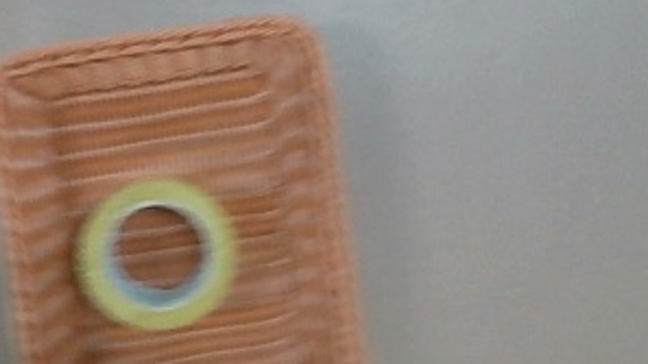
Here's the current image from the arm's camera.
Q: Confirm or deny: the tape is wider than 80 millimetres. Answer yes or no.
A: yes
